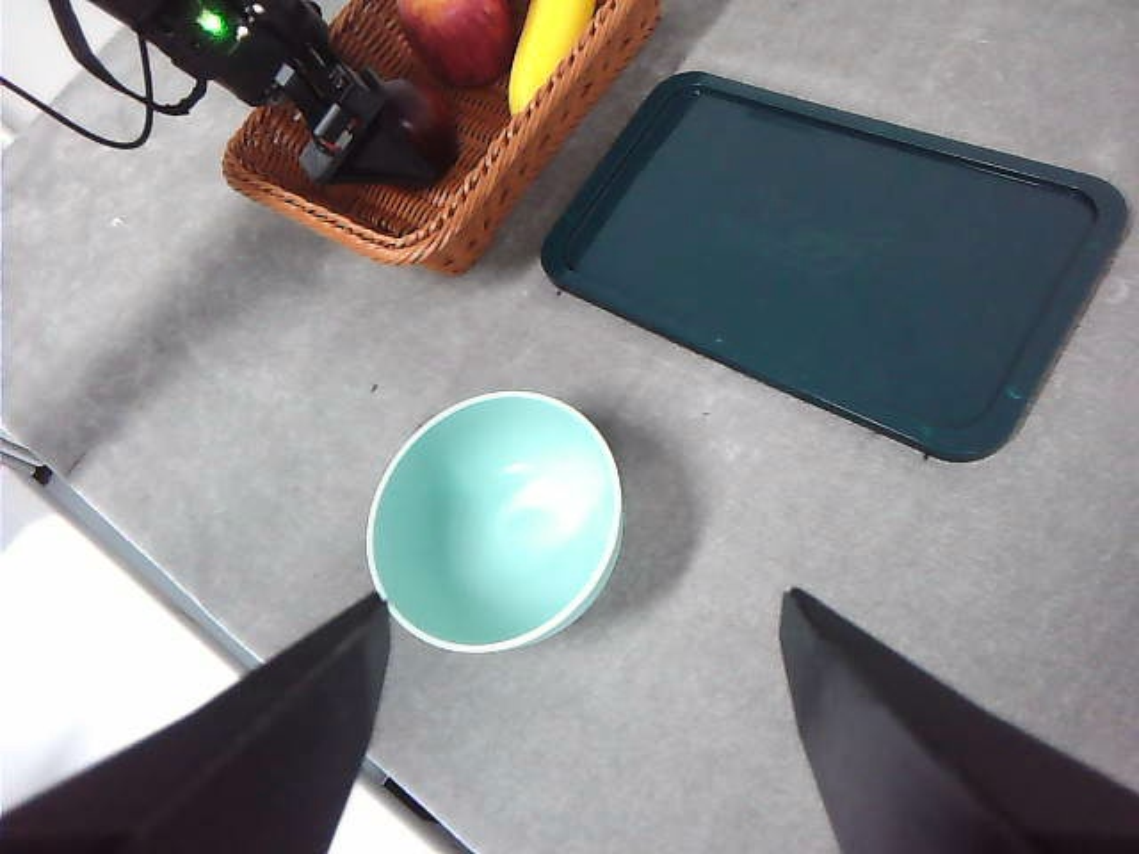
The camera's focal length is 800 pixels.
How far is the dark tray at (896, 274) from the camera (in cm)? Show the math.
Actual size ≈ 26.7 cm
Edges: (616, 143), (1063, 338)
Size in pixels = √((1063 − 616)² + (338 − 143)²) = 488 px
Distance = focal length × actual size / size in pixels = 800 × 26.7 / 488 = 43.8 cm
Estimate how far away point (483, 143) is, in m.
0.519
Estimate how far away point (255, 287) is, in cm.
53.6
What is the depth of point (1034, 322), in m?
0.372
